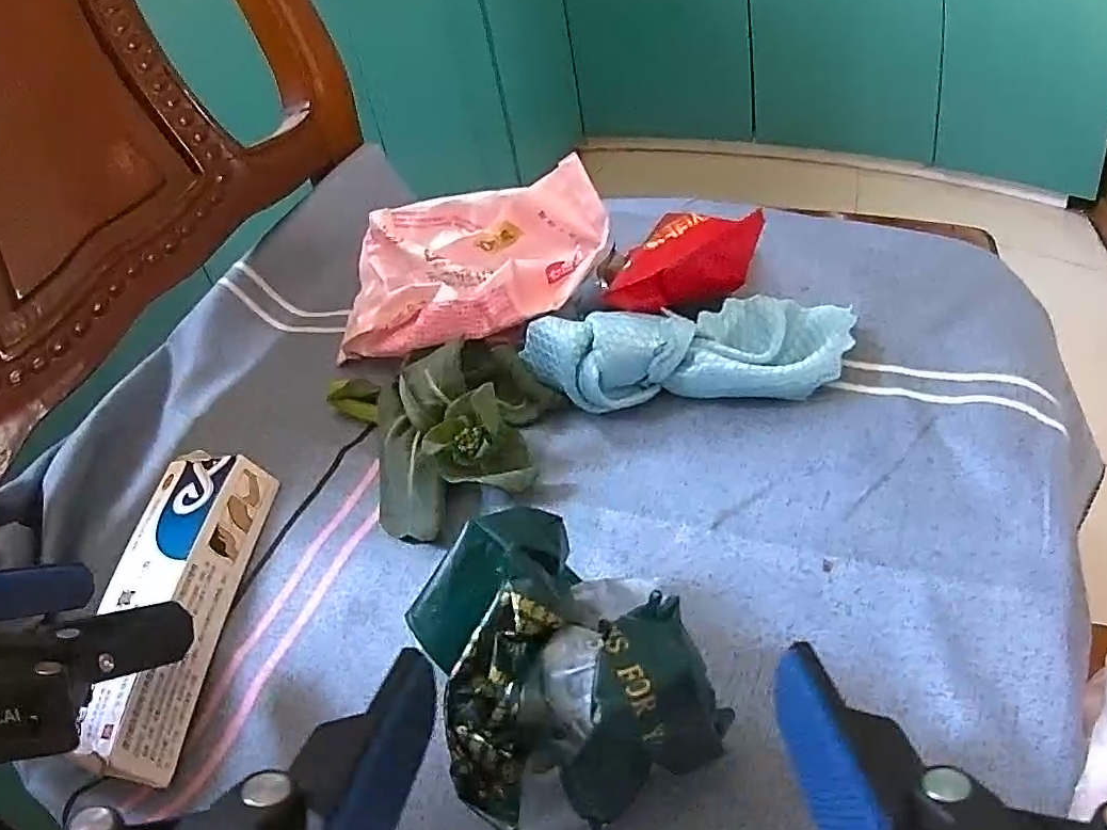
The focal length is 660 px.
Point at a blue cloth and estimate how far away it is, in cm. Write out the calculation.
Pixel: (758, 345)
Edges: (525, 364), (853, 342)
Span in the image = sqrt((853 - 525)^2 + (364 - 342)^2) = 329 px
True span ≈ 12.2 cm
Distance = focal length * true span / span in the image = 660 * 12.2 / 329 = 24.5 cm
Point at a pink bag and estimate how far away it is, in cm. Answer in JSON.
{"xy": [468, 262], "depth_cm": 26.7}
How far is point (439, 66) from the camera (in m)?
0.907
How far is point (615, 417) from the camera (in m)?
0.238
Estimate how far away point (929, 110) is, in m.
1.149
